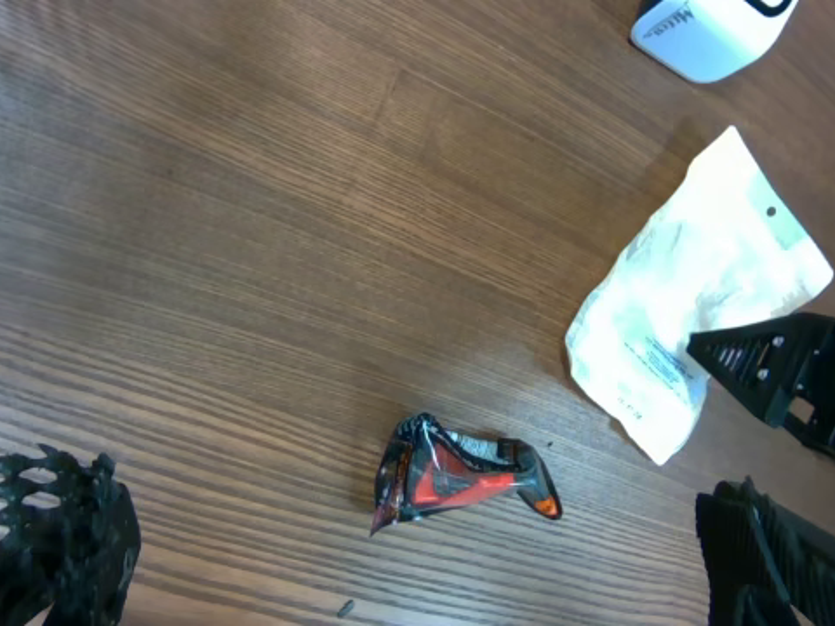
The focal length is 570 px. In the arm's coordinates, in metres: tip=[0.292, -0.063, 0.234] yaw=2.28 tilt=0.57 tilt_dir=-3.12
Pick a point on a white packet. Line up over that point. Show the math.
White packet: pixel (722, 266)
Where the gripper would land: (261, 359)
Offset right in the image ≈ 0.356 m
Offset up in the image ≈ 0.063 m
Image right, in the arm's axes = (cos(yaw), sin(yaw)) = (cos(2.28), sin(2.28)) = (-0.651, 0.759)
Image up, in the arm's axes = (-sin(yaw), cos(yaw)) = (-0.759, -0.651)
Move = offset right × image right + offset up × image up = 0.356 × (-0.651, 0.759) + 0.063 × (-0.759, -0.651) = (-0.280, 0.229) m
Goal = tip + move = (0.292, -0.063) + (-0.280, 0.229) = (0.012, 0.166) m
Length of the move = √((-0.280)² + 0.229²) = 0.362 m
Lined up already (within 0.02 m)? 0.362 ≥ 0.02, so no
